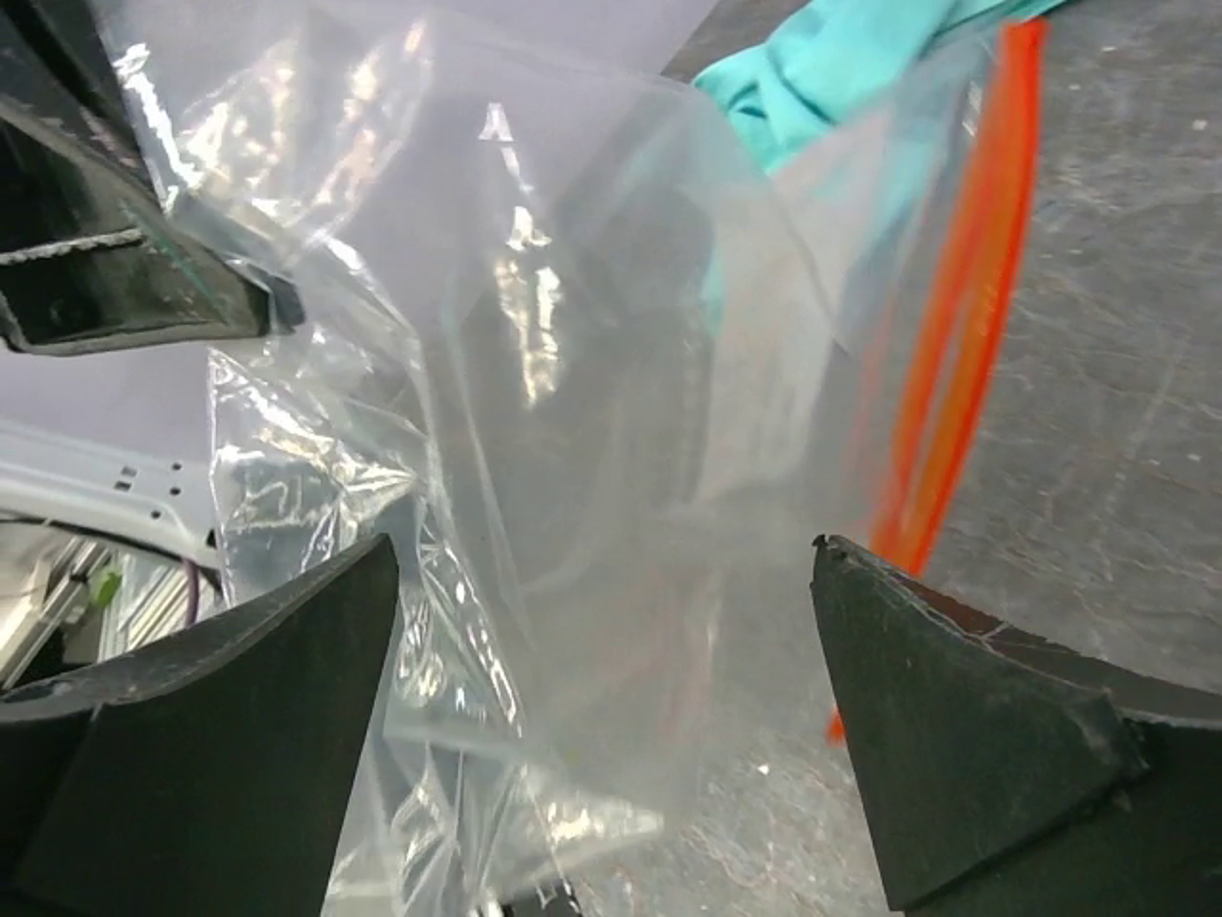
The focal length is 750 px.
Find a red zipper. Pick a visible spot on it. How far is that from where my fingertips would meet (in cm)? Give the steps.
Where the fingertips would meet: pixel (601, 545), depth ≈ 14.9 cm
Red zipper: pixel (965, 287), depth ≈ 38.5 cm
Forward = object depth − fingertip depth = 38.5 − 14.9 = 23.6 cm
Right of the fingertips ≈ 18.6 cm
Down from the fingertips ≈ -10.7 cm
Straight-line distance = √(forward² + right² + down²) = √(23.6² + 18.6² + (-10.7)²) = 31.9 cm
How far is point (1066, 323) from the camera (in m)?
0.34
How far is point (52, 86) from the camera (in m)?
0.15
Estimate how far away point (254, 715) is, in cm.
8.9
